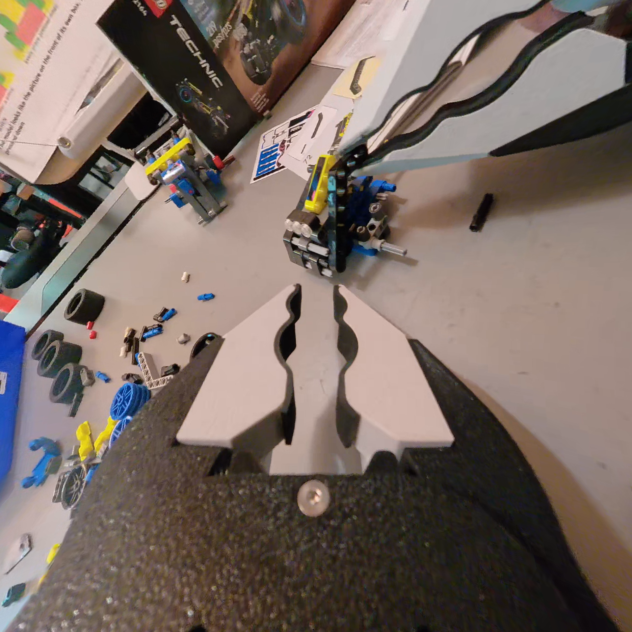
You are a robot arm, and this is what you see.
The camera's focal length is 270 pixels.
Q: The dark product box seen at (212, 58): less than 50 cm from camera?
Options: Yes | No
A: Yes
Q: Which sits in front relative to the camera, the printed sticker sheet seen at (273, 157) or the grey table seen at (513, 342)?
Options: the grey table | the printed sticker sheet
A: the grey table
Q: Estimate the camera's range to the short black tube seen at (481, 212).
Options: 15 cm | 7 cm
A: 15 cm
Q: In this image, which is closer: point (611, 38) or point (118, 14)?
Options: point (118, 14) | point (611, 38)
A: point (611, 38)
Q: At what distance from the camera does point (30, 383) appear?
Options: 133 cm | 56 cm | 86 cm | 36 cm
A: 36 cm
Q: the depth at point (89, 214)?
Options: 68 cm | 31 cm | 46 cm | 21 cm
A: 68 cm
